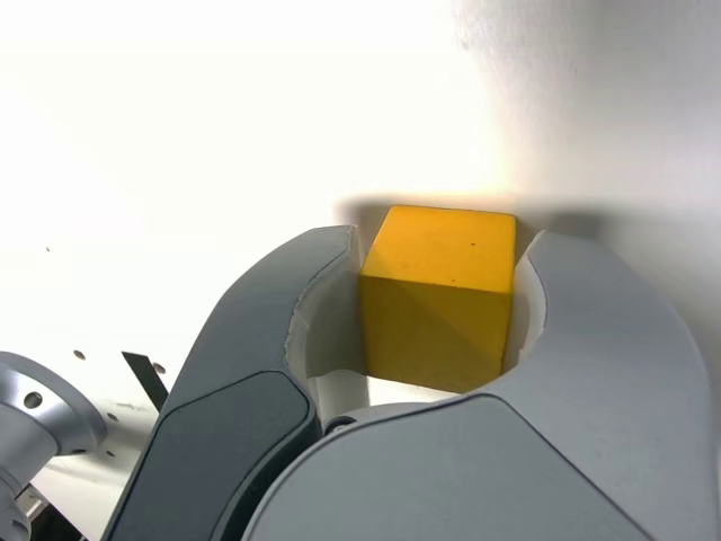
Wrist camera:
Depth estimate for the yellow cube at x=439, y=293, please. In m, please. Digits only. 0.107
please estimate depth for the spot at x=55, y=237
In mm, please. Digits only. 214
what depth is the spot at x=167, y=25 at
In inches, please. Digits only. 5.3
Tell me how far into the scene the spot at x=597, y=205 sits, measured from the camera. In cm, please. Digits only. 12.5
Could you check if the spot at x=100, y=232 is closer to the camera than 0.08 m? no
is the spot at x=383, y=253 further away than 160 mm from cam no
